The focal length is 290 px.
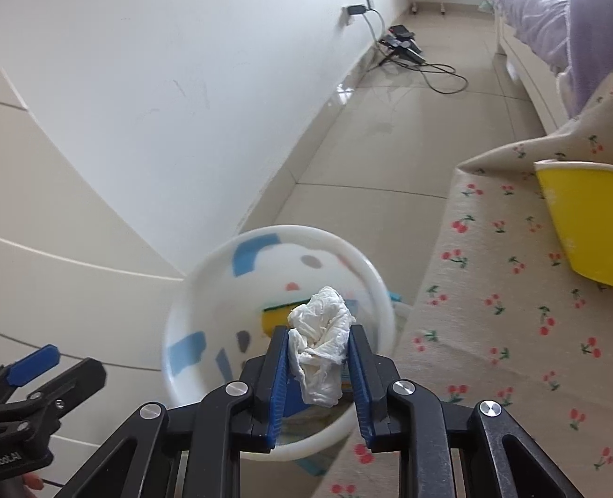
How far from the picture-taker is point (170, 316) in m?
0.225

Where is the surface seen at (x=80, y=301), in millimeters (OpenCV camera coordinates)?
(-239, 52, 231)

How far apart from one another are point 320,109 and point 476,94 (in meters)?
0.578

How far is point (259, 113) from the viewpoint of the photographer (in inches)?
23.68

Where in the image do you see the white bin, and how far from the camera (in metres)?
(185, 306), 0.237 metres

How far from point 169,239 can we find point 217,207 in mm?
128

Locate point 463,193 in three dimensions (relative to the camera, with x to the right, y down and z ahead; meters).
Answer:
(0.119, -0.043, 0.195)

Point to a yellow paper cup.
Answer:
[606, 231]

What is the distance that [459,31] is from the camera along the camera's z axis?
50.28 inches

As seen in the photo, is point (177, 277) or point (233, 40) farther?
point (233, 40)

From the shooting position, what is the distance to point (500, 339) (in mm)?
131

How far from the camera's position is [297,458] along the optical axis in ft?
0.475

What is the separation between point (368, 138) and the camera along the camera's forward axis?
2.603ft

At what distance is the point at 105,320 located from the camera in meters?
0.260

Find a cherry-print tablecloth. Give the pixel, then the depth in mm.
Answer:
[503, 306], 141 mm

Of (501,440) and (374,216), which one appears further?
(374,216)

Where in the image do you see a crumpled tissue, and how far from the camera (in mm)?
(321, 344), 116 mm

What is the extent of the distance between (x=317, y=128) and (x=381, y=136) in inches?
7.56

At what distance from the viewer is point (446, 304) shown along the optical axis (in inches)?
6.07

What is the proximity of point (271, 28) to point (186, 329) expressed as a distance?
69.0 centimetres

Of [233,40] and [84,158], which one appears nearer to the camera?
[84,158]
